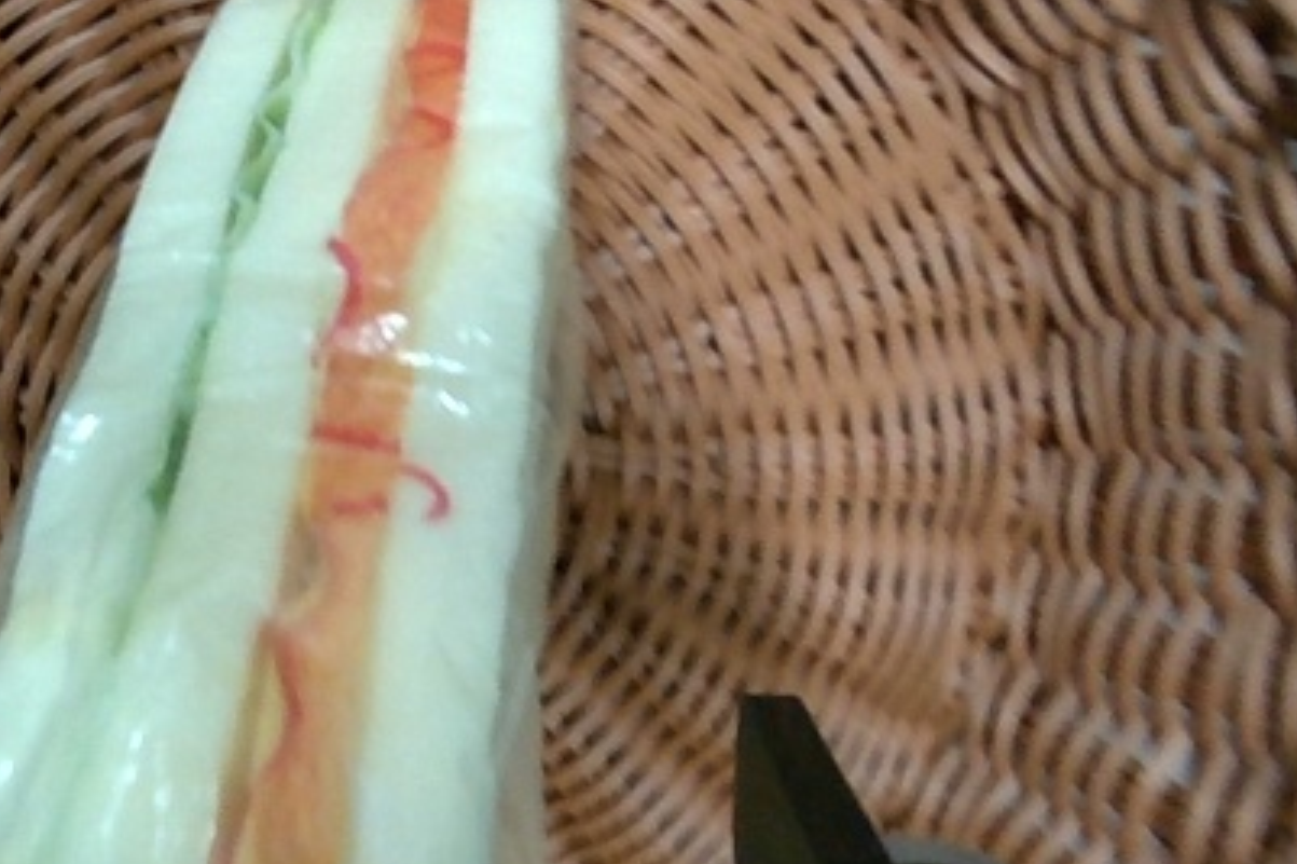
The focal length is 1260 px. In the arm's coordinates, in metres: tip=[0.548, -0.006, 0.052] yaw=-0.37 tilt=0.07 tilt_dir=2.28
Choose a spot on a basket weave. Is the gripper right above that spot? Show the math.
Basket weave: at (981, 163)
Where the gripper would land: (414, 596)
Offset right in the image ≈ 0.088 m
Offset up in the image ≈ 0.069 m
Image right, in the arm's axes = (cos(yaw), sin(yaw)) = (cos(-0.37), sin(-0.37)) = (0.932, -0.362)
Image up, in the arm's axes = (-sin(yaw), cos(yaw)) = (0.362, 0.932)
Move = offset right * image right + offset up * image up = 0.088 * (0.932, -0.362) + 0.069 * (0.362, 0.932) = (0.107, 0.032) m
Goal = tip + move = (0.548, -0.006) + (0.107, 0.032) = (0.655, 0.026) m
Distance to move = sqrt(0.107^2 + 0.032^2) = 0.112 m
Lined up (within 0.02 m)? 0.112 >= 0.02, so no
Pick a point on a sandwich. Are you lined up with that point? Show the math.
Sandwich: at (350, 457)
Where the gripper would land: (414, 596)
Offset right in the image ≈ 0.002 m
Offset up in the image ≈ 0.043 m
Image right, in the arm's axes = (cos(yaw), sin(yaw)) = (cos(-0.37), sin(-0.37)) = (0.932, -0.362)
Image up, in the arm's axes = (-sin(yaw), cos(yaw)) = (0.362, 0.932)
Move = offset right * image right + offset up * image up = 0.002 * (0.932, -0.362) + 0.043 * (0.362, 0.932) = (0.017, 0.039) m
Goal = tip + move = (0.548, -0.006) + (0.017, 0.039) = (0.565, 0.033) m
Distance to move = sqrt(0.017^2 + 0.039^2) = 0.043 m
Lined up (within 0.02 m)? 0.043 >= 0.02, so no
